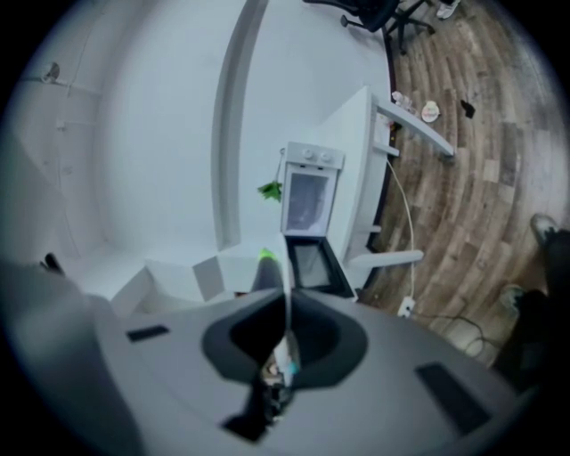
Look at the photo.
Judging by eye, the spot at (298, 251) is 58 centimetres from the camera.
The distance from the camera to the spot at (236, 138) exceeds that to the spot at (354, 232) by 37 centimetres.
The spot at (205, 211) has a depth from the camera of 88 centimetres.
The real-world distance between the spot at (205, 211) and the spot at (354, 232) is approximately 94 centimetres.
Looking at the spot at (354, 132) and the spot at (191, 165), the one further back is the spot at (191, 165).
Judging by eye, the spot at (307, 118) is 84 centimetres from the camera.
The 3D distance between the spot at (236, 138) and the spot at (191, 165) comes to 38 centimetres.
The estimated distance from the spot at (307, 118) to the spot at (354, 132) is 62 centimetres.
